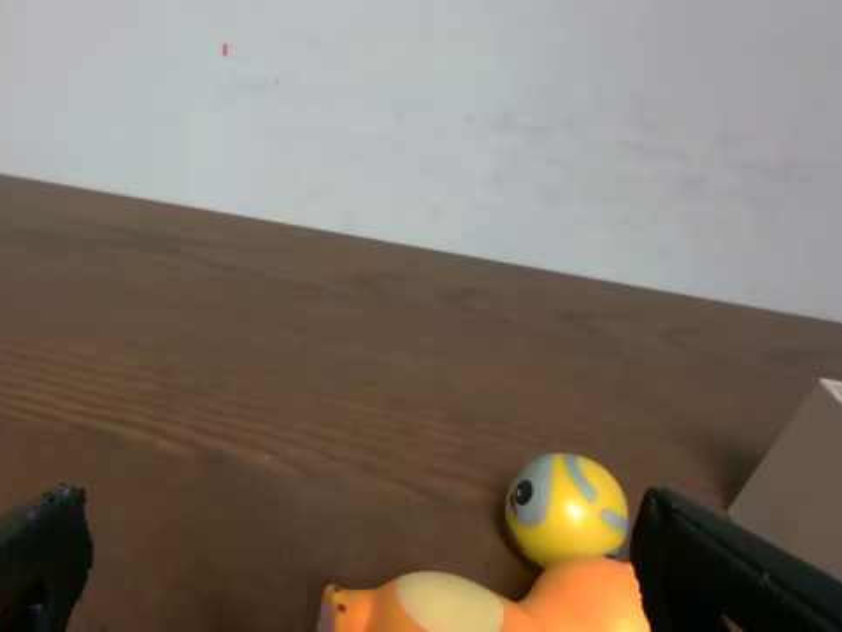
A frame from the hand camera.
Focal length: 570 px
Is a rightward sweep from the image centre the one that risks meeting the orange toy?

yes

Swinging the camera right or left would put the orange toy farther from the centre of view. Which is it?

left

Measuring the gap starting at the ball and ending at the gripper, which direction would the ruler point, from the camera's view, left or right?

left

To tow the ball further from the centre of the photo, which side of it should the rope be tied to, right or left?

right

